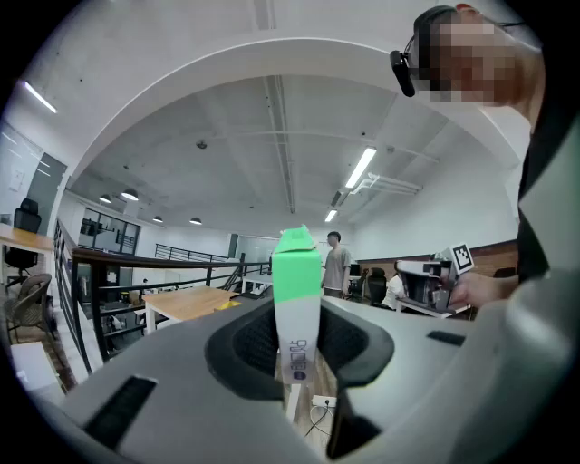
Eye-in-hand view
Subtracting the depth of the spot at pixel [402, 268] from that of the spot at pixel [197, 293] gives 0.9 metres.
The z-distance from the camera to the spot at pixel [245, 274] is 3.1 metres.
In this image, the depth of the spot at pixel [319, 124] is roughly 2.1 metres.
The camera sees the spot at pixel [289, 155] at a depth of 2.8 metres.
The depth of the spot at pixel [311, 130] is 2.2 metres.
In this image, the depth of the spot at pixel [233, 241] is roughly 6.5 metres.
Between the spot at pixel [245, 274] and the spot at pixel [402, 268], the distance is 3.3 metres.
As the crow flies, the spot at pixel [233, 241] to the spot at pixel [197, 293] is 5.7 metres.
